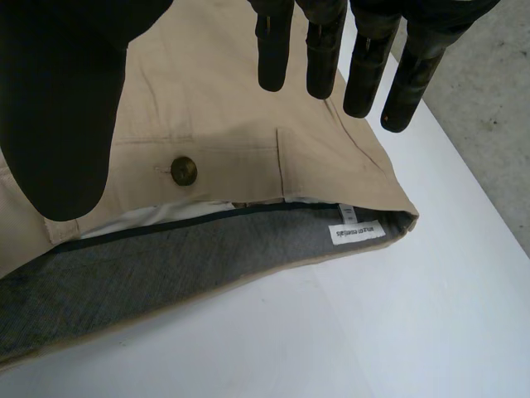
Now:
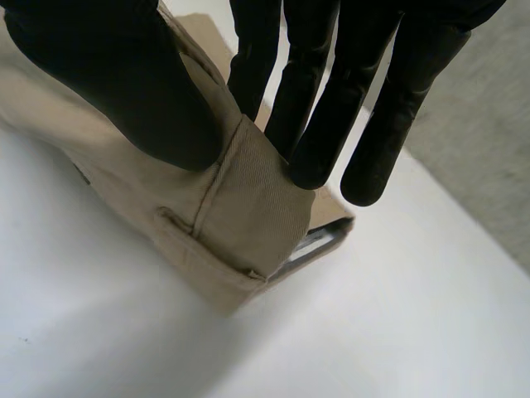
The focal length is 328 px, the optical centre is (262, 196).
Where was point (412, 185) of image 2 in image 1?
[467, 201]
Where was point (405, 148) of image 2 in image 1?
[462, 157]
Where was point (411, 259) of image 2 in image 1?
[461, 292]
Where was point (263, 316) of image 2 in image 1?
[285, 350]
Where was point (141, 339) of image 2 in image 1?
[112, 368]
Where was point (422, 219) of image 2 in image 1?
[475, 244]
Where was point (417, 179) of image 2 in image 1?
[472, 195]
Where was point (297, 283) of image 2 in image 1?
[332, 309]
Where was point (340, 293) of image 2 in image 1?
[381, 329]
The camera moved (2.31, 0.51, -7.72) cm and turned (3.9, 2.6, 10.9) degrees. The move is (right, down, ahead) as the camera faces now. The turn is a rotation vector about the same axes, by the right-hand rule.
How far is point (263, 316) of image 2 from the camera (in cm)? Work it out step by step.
Same point in image 1: (285, 350)
Lens distortion: small
With the camera's turn undone = (285, 350) rotated by (-3.9, -2.6, -10.9) degrees = (302, 371)
Parallax in y = 371 - 316 = 55 px
Pixels from centre = 371 - 196 = 175 px
Depth = (focal length * move down - pixels from centre * move ahead) / parallax = (328 * 0.51 - 175 * (-7.72)) / 55 = (167.28 - (-1351)) / 55 = 1518.28 / 55 = 27.6 cm
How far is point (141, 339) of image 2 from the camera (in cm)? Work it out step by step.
Same point in image 1: (112, 368)
Lens distortion: small
With the camera's turn undone = (112, 368) rotated by (-3.9, -2.6, -10.9) degrees = (127, 430)
Parallax in y = 430 - 339 = 91 px
Pixels from centre = 430 - 196 = 234 px
Depth = (focal length * move down - pixels from centre * move ahead) / parallax = (328 * 0.51 - 234 * (-7.72)) / 91 = (167.28 - (-1806.48)) / 91 = 1973.76 / 91 = 21.7 cm
